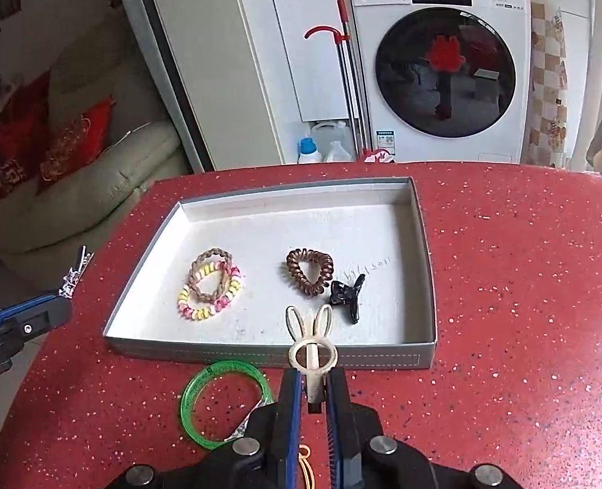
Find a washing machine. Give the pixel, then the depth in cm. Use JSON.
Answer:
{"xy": [438, 61], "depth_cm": 99.7}

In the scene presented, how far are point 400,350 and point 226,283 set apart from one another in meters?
0.19

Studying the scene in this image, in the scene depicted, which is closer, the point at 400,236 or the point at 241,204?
the point at 400,236

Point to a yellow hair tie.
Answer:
(308,481)

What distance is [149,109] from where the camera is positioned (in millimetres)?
1241

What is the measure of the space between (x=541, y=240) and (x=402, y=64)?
38.07 inches

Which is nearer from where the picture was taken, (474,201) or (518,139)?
(474,201)

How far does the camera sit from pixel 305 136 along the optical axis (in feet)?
4.42

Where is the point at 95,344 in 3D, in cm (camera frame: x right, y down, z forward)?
(-23.4, 10.5, 32.9)

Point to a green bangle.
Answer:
[222,403]

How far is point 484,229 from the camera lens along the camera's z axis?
33.3 centimetres

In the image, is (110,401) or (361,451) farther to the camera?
(110,401)

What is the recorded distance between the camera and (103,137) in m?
1.24

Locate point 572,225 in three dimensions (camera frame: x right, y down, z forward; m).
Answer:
(0.311, -0.034, 0.309)

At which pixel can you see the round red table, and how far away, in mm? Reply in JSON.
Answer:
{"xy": [545, 359], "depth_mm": 212}

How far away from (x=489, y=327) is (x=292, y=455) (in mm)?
239

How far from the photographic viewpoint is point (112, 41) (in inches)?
48.19

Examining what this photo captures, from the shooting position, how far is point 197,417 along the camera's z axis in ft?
0.80

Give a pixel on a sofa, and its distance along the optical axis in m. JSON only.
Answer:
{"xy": [95, 179], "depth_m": 0.916}

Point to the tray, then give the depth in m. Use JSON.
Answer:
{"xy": [424, 252], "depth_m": 0.285}

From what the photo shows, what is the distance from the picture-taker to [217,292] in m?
0.33

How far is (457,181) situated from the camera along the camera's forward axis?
0.41 metres

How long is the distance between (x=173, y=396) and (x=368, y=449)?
0.24 m
